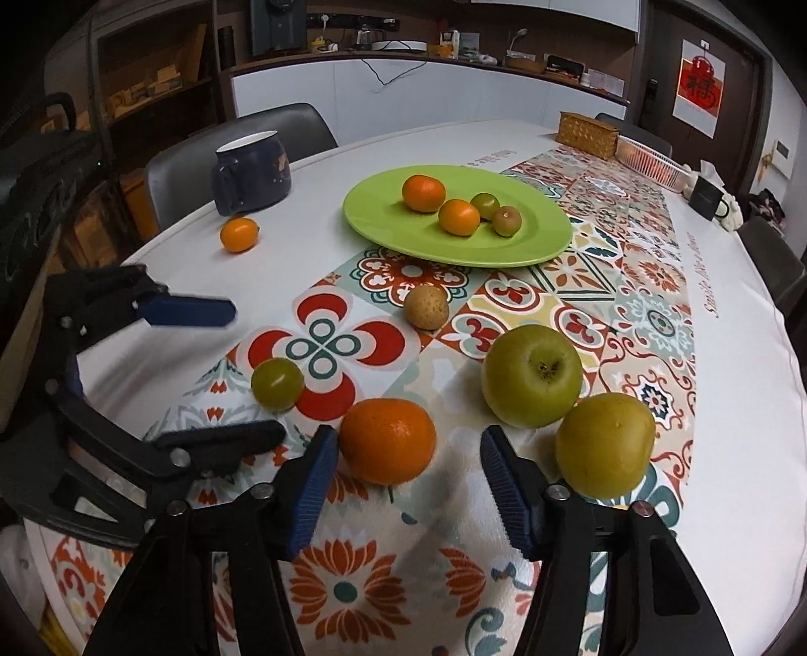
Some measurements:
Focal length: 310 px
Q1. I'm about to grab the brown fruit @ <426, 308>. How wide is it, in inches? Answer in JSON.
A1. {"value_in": 1.1}

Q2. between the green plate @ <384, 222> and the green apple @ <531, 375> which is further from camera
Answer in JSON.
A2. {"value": "green plate"}

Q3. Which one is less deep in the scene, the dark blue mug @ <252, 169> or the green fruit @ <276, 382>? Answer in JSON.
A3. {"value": "green fruit"}

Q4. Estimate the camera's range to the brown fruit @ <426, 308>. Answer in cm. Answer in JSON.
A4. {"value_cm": 17.5}

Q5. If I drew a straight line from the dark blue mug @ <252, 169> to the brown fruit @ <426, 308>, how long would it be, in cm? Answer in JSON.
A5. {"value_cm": 26.6}

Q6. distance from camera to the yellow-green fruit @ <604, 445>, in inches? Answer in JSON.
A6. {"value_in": 3.9}

